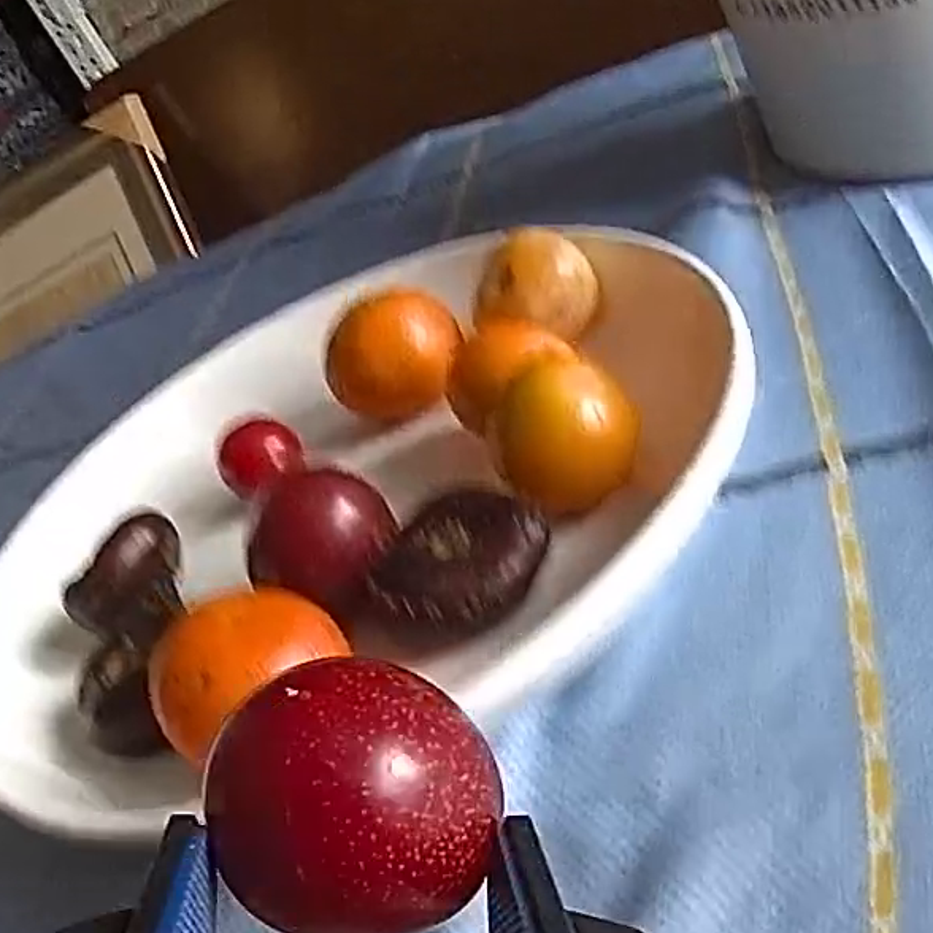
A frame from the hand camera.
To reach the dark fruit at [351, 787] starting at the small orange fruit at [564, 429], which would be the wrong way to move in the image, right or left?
Right
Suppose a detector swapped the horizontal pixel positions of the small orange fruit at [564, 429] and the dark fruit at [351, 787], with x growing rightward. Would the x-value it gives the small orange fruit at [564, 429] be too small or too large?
Too small
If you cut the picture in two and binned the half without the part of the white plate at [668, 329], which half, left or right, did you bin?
Left
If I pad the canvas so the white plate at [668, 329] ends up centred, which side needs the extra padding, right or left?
Right
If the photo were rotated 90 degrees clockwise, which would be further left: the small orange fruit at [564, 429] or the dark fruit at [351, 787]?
The dark fruit
